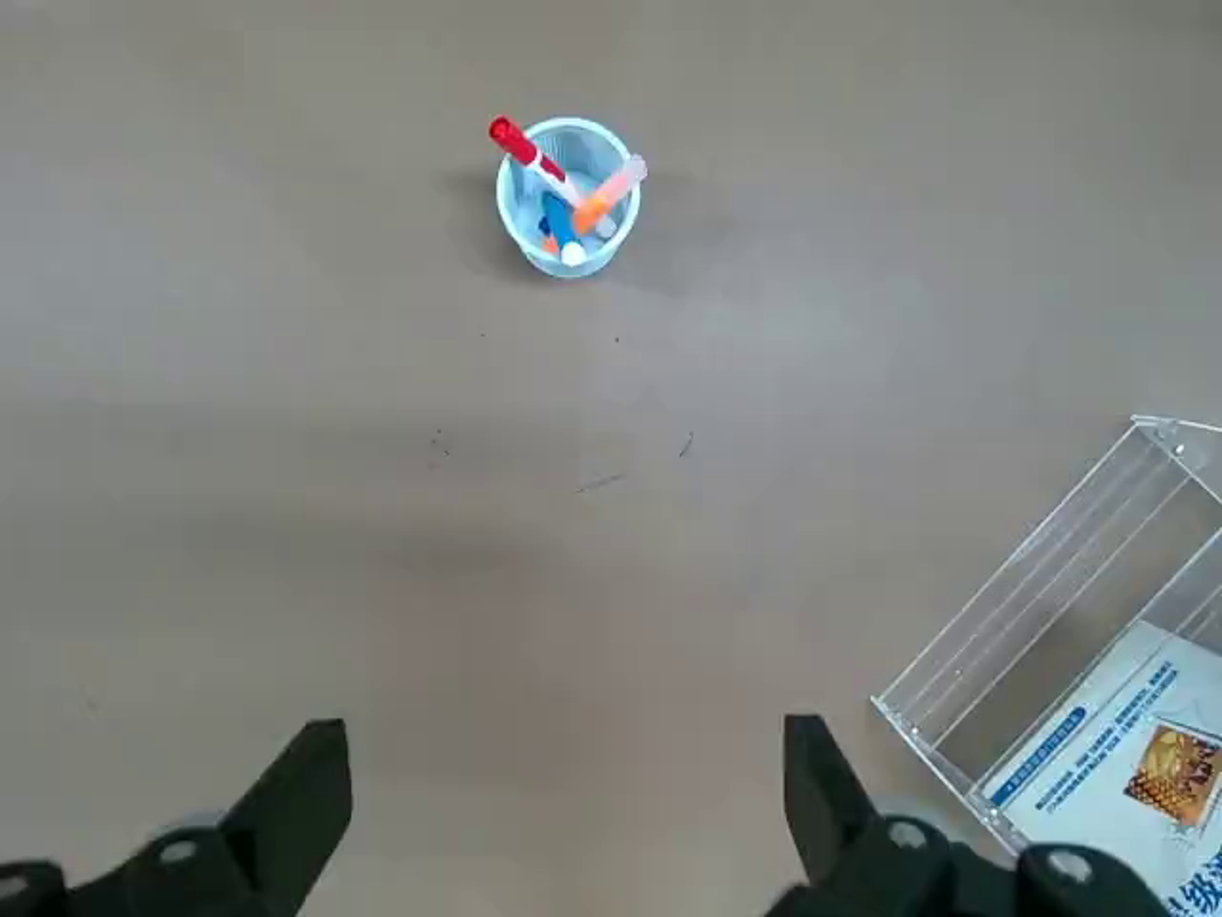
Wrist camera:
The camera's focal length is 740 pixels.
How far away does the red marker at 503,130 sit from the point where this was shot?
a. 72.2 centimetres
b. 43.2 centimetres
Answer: b
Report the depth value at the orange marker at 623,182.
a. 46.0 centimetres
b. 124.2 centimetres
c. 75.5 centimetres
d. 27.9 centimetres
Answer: a
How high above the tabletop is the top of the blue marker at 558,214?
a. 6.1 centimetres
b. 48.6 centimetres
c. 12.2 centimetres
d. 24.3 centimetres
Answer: c
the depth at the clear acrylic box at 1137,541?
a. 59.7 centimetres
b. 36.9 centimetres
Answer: a
